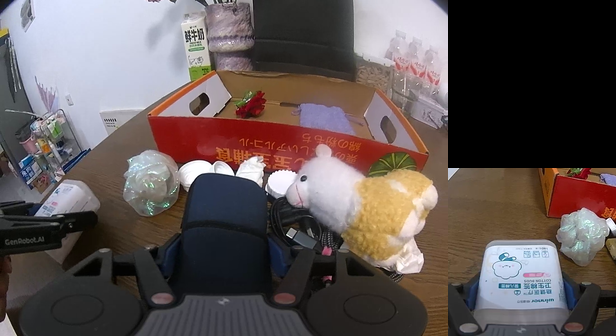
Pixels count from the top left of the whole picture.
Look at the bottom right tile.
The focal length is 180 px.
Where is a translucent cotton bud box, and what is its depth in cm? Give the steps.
Position in the image: (521, 277)
Opposite edges: (478, 283), (563, 283)
Size in pixels = 563 - 478 = 85 px
Real size ≈ 5.8 cm
Depth = focal length · real size / size in pixels = 180 · 5.8 / 85 = 12.3 cm
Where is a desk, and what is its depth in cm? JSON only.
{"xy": [480, 205], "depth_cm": 28.7}
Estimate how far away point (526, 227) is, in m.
0.256
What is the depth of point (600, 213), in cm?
26.5
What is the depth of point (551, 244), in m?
0.144
